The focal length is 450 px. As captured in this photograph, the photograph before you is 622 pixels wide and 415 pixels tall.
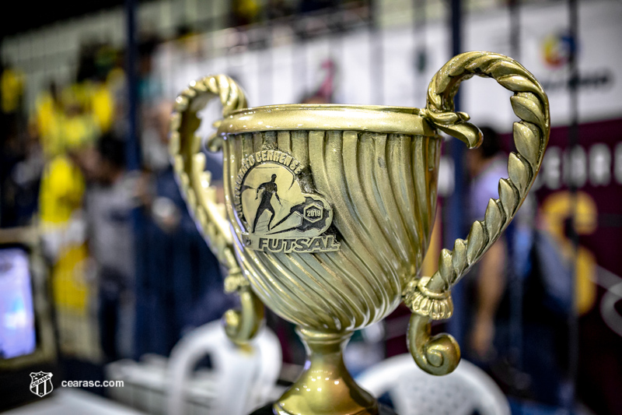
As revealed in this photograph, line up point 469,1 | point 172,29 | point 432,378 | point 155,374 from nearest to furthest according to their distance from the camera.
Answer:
point 432,378
point 155,374
point 469,1
point 172,29

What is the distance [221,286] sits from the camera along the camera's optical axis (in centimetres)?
189

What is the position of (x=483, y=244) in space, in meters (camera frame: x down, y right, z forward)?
(0.03, 0.13, 0.34)

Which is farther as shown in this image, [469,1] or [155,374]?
[469,1]

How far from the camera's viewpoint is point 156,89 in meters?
2.66

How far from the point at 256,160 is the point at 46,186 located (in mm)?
3024

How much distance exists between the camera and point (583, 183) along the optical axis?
1576 millimetres

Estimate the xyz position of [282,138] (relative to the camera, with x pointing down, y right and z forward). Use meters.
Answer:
(-0.05, -0.02, 0.35)

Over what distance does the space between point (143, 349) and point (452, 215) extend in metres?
1.34

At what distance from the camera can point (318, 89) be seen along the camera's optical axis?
1.99 m

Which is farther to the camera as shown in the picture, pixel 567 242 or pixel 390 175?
pixel 567 242

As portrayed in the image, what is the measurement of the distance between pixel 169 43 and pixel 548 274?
2.25 m

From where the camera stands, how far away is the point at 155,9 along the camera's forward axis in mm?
3000

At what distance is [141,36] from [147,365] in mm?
2010

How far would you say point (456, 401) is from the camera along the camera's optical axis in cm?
93

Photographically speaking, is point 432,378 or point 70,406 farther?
point 432,378

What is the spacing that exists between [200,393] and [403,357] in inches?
22.6

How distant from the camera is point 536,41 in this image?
5.24 ft

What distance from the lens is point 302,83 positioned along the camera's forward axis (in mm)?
2027

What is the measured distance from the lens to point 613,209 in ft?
4.99

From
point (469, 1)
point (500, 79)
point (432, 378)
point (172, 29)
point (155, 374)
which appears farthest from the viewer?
point (172, 29)

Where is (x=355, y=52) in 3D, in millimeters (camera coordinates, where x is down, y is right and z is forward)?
(-660, 191, 1924)

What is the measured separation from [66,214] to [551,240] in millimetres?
2624
